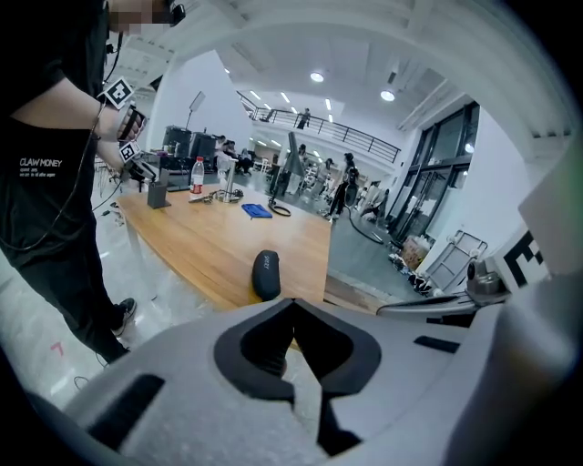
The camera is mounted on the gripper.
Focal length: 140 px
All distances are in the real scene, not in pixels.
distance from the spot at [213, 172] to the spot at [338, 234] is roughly 3.94 m
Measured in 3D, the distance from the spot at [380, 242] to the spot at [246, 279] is 3.65 m.
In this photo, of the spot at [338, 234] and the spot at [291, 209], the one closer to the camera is the spot at [291, 209].
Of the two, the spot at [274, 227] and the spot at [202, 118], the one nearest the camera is the spot at [274, 227].
